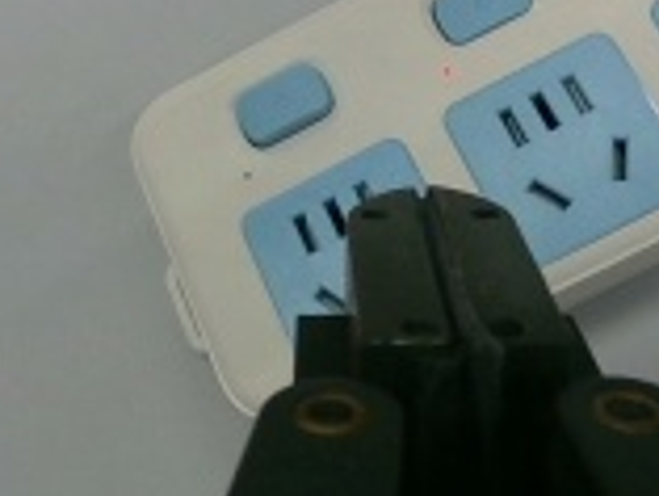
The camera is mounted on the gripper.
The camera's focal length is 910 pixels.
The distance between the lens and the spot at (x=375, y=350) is 8.2 centimetres.
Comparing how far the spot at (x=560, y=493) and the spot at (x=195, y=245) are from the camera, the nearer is the spot at (x=560, y=493).
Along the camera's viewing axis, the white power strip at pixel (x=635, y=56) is 16.1 centimetres out.
